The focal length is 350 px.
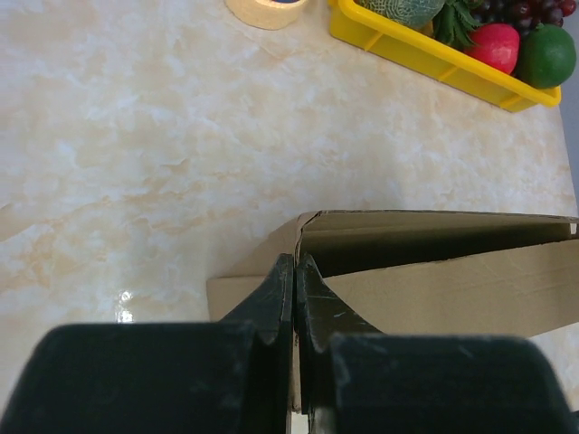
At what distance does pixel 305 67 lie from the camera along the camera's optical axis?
16.61 inches

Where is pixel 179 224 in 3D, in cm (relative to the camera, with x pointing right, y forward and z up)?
(-10.8, 33.3, -0.7)

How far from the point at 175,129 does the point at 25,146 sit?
124mm

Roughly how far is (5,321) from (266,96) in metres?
0.31

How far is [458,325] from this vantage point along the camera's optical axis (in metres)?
0.21

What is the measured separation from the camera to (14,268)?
278 millimetres

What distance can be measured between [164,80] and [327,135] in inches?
7.29

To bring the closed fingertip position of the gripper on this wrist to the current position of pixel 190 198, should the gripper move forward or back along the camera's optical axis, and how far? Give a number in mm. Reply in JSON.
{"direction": "forward", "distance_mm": 193}

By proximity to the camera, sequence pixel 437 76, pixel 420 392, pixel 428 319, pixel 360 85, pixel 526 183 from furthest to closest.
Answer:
pixel 526 183
pixel 437 76
pixel 360 85
pixel 428 319
pixel 420 392

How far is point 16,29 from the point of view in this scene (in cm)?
30.9

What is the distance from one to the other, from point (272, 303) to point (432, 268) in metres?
0.14

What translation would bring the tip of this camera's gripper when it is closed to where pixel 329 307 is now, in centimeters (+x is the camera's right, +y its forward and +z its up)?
(0.8, -6.1, -0.3)

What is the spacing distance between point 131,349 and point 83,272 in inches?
12.23

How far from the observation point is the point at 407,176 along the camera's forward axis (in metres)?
0.45

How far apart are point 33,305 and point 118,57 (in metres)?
0.24

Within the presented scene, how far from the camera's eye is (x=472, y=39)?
18.55 inches

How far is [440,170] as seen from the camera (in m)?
0.48

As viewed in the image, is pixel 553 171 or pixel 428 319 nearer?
pixel 428 319

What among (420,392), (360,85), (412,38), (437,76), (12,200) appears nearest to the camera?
(420,392)

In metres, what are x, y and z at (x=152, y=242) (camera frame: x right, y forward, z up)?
(-0.129, 0.322, -0.023)

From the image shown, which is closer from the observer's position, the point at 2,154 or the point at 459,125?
the point at 2,154

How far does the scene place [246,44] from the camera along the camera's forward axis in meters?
0.40

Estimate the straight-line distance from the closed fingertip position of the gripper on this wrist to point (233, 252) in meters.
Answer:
0.21

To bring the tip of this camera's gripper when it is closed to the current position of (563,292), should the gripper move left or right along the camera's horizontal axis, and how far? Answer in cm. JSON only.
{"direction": "right", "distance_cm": 19.4}

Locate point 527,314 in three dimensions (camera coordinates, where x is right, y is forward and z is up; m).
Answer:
(0.156, 0.233, -0.064)

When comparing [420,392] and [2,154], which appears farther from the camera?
[2,154]

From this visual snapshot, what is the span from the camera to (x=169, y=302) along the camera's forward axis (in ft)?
1.04
